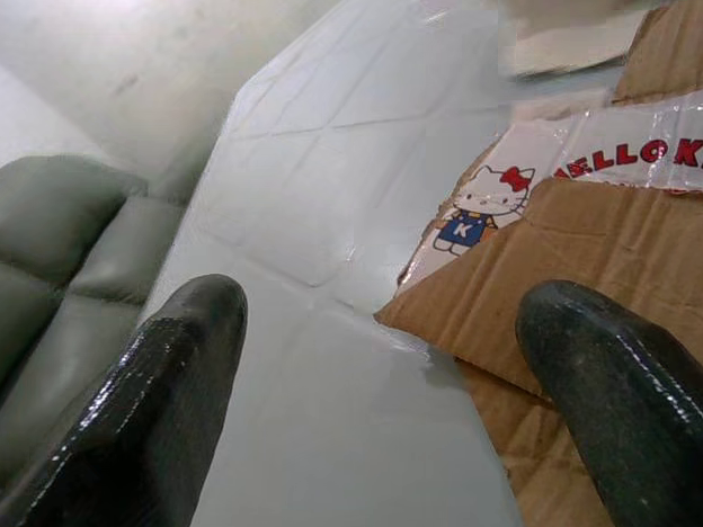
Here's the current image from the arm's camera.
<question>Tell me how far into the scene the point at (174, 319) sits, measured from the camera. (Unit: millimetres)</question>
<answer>About 74 mm.</answer>
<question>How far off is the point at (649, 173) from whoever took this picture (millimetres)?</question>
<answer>It's about 119 mm away.</answer>
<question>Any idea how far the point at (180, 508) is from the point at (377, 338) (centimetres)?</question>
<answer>Looks like 8.6 cm.</answer>
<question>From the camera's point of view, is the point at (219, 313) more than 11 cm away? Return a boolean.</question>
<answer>False</answer>
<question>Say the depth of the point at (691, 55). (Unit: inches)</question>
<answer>Looks like 5.2 in.</answer>
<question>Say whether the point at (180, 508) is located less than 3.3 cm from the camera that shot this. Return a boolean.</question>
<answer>False</answer>
